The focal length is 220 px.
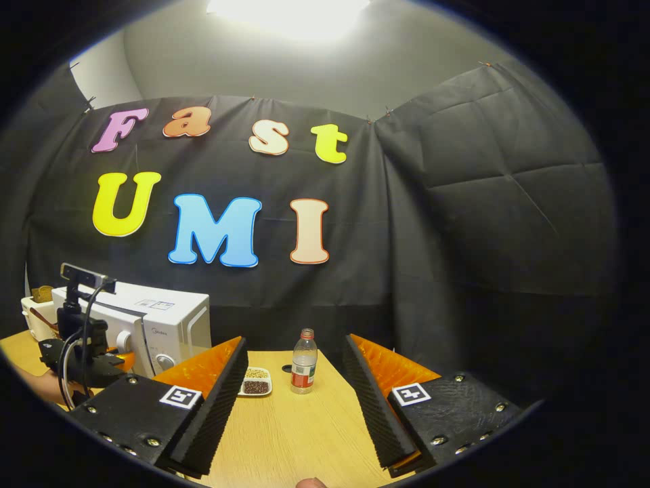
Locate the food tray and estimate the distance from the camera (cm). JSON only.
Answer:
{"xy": [256, 381], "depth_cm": 44.9}

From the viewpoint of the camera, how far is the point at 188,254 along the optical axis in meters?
0.70

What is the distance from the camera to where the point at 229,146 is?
2.648 feet

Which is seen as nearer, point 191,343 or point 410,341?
point 191,343

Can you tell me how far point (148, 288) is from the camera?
0.50 meters

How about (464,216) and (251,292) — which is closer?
(464,216)

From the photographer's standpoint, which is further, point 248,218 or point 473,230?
point 248,218

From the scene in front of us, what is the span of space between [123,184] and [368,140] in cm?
126.9

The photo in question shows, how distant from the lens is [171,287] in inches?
25.78

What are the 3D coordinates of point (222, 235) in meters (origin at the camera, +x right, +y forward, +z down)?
(-0.392, 0.762, -0.039)

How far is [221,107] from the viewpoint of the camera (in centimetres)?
80.8

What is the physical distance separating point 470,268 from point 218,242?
3.014ft

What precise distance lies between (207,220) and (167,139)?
519 mm

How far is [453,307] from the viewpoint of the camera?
647 mm

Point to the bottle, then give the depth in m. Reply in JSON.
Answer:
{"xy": [304, 362], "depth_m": 0.452}

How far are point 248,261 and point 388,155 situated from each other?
91.4 centimetres

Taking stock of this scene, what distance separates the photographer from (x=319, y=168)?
973mm

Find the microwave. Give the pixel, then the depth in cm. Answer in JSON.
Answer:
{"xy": [167, 321], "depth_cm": 31.2}

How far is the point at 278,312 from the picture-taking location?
80.3cm

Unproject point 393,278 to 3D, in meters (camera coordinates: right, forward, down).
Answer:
(0.304, 0.901, 0.169)
